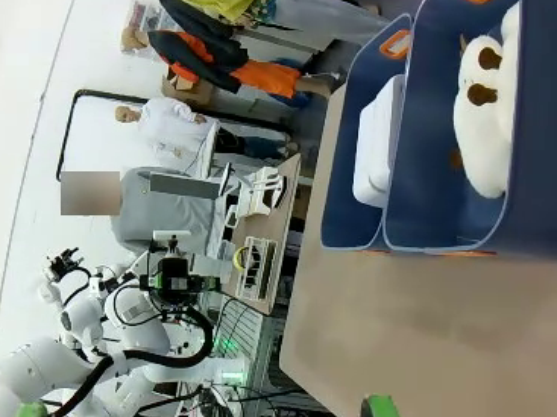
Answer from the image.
how much behind point [536, 37] is point [266, 244]
Tell me briefly. by 1.66 m
how much behind point [377, 102] is point [324, 72]
Tell me briefly. by 3.85 m
What distance is point [190, 131] from the camera at? Tell me briefly. Looks like 5.06 m.
At what distance from the camera does point [25, 278] appear? Answer in a sentence. Point [25, 278] sits about 4.34 m away.
Is the camera more than 2 m away from point [138, 141]? yes
